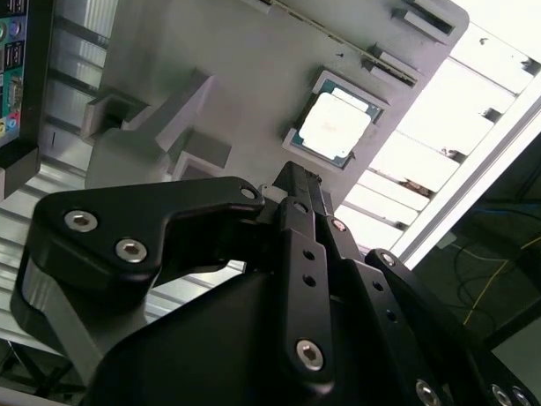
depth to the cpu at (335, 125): 25.7 cm
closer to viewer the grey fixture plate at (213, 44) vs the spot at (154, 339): the spot at (154, 339)
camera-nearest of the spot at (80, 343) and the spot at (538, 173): the spot at (80, 343)
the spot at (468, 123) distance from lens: 27.3 cm
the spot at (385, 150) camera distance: 28.8 cm
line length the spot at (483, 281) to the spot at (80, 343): 168.6 cm
